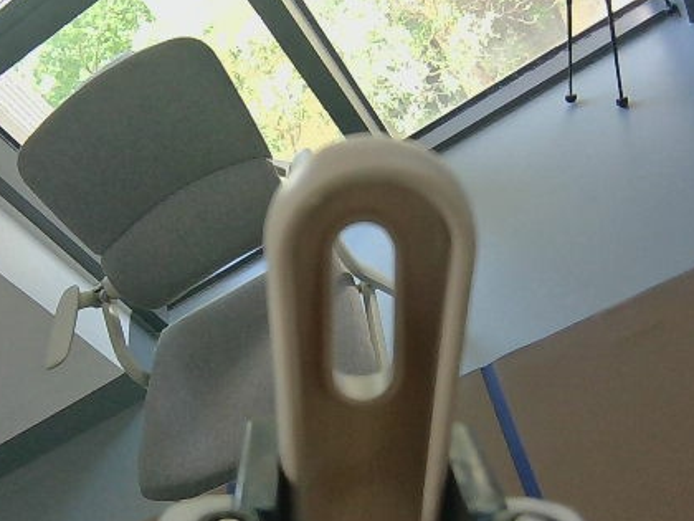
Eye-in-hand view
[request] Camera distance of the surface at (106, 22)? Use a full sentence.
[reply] In camera coordinates, the surface at (106, 22) has a depth of 1.896 m.
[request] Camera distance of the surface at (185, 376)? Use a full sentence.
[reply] In camera coordinates, the surface at (185, 376) has a depth of 1.203 m.
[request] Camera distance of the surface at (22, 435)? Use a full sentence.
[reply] In camera coordinates, the surface at (22, 435) has a depth of 2.147 m.
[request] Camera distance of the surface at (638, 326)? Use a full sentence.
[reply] In camera coordinates, the surface at (638, 326) has a depth of 0.557 m.
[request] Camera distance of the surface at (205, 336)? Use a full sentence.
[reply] In camera coordinates, the surface at (205, 336) has a depth of 1.253 m.
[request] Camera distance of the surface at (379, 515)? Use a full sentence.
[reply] In camera coordinates, the surface at (379, 515) has a depth of 0.136 m.
